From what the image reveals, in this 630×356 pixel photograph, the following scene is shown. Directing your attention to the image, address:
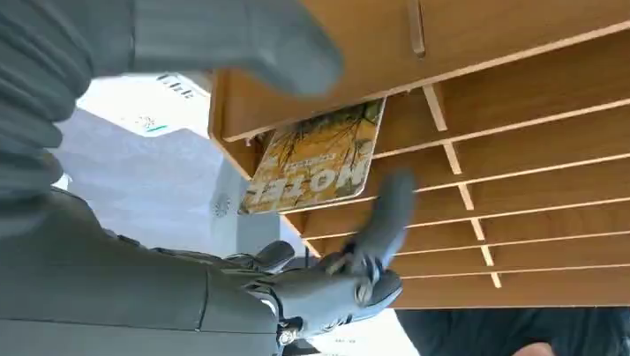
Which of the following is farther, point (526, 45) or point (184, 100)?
point (184, 100)

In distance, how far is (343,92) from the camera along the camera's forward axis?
0.151m

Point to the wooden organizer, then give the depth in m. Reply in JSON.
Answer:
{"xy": [562, 129], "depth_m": 0.152}

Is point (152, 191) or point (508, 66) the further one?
point (152, 191)

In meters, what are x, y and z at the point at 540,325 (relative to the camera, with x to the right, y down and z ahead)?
(0.483, 0.317, 0.801)

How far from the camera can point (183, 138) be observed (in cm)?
213.2

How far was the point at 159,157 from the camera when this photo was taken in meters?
2.358

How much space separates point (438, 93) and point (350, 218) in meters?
0.094

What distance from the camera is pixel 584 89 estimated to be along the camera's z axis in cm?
13.1

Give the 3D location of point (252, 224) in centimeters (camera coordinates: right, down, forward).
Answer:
(-23.2, 17.4, 143.0)

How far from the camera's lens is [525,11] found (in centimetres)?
12.1

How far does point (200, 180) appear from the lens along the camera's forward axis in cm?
274.7

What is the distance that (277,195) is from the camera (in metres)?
0.142

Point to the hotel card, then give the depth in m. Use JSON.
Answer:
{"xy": [319, 159], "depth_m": 0.144}

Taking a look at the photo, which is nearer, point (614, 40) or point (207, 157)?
point (614, 40)

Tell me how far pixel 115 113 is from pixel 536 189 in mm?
239

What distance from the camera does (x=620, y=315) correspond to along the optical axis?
828 mm

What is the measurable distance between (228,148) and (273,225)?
1.340m

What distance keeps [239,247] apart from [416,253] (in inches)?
47.40
